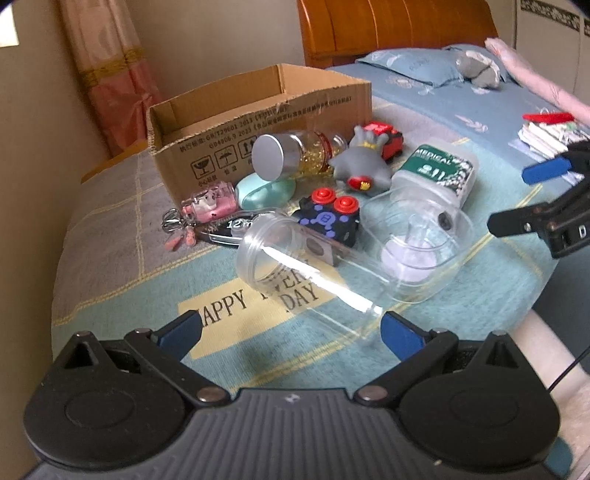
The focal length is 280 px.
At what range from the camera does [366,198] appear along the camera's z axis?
0.819 ft

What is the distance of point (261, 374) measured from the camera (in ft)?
0.514

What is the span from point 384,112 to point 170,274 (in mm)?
386

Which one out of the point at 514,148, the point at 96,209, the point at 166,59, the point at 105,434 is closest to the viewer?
the point at 105,434

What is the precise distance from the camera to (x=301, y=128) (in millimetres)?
266

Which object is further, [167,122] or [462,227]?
[167,122]

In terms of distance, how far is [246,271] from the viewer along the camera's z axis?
0.563ft

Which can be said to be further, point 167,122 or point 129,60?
point 129,60

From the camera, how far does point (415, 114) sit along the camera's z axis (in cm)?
37.4

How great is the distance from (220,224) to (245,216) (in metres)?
0.023

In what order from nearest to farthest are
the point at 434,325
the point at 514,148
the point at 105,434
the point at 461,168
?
the point at 105,434, the point at 434,325, the point at 461,168, the point at 514,148

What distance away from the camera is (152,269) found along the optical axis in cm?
22.7

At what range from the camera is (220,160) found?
24.6cm

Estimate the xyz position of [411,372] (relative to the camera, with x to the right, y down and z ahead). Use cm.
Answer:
(3.3, 3.4, 6.6)

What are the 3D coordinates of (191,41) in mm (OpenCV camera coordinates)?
(-432, -885, 876)

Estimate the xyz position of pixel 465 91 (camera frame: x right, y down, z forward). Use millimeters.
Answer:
(655, -591, 760)

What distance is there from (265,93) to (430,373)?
50.9 cm

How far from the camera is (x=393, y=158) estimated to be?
29.0 cm

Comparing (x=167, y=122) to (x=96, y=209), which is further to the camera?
(x=167, y=122)

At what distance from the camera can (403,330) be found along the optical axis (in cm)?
10.9

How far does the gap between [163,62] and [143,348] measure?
1253 millimetres

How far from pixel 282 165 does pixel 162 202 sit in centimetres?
16.6

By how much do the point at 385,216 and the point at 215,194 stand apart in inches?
6.08
